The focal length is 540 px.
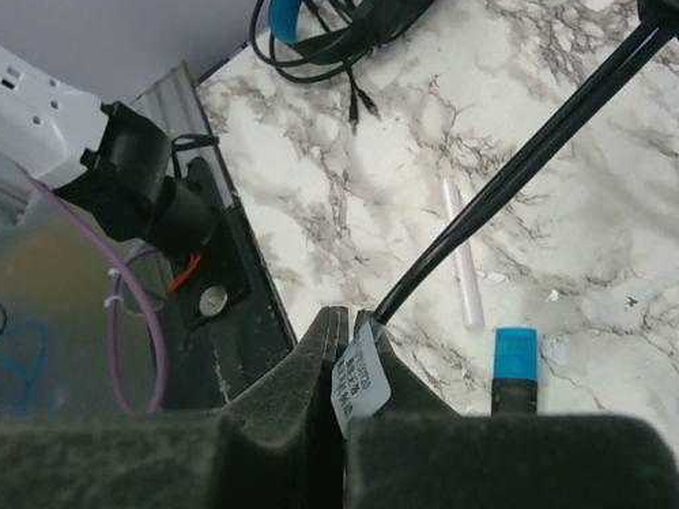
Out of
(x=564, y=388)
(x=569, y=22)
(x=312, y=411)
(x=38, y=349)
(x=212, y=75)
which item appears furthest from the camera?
(x=212, y=75)

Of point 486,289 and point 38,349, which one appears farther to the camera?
point 38,349

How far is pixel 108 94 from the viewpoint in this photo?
0.71 m

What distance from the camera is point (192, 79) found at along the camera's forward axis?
69.8 cm

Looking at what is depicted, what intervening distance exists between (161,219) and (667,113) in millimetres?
405

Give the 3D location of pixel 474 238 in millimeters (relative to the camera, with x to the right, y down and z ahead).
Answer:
(99, -11, 386)

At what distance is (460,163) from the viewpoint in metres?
0.42

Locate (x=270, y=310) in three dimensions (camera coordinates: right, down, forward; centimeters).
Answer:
(-5.8, 4.7, 45.4)

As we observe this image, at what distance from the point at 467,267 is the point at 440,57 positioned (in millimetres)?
221

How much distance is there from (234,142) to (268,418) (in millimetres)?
537

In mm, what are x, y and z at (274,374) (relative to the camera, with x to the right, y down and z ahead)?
(-12, 21, 96)

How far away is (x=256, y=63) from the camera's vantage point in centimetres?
62.8

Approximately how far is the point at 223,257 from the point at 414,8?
0.30m

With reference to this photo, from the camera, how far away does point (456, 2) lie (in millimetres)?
507

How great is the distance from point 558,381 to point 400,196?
0.635 feet

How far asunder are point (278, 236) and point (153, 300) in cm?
14.5

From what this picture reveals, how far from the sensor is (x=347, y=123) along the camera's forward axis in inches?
19.98

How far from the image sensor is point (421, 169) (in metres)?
0.44

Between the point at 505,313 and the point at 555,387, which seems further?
the point at 505,313

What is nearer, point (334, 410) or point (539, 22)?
point (334, 410)

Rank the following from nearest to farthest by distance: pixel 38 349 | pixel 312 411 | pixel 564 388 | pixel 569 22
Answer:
pixel 312 411 → pixel 564 388 → pixel 569 22 → pixel 38 349

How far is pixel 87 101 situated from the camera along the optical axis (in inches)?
15.96

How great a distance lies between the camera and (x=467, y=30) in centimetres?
48.3
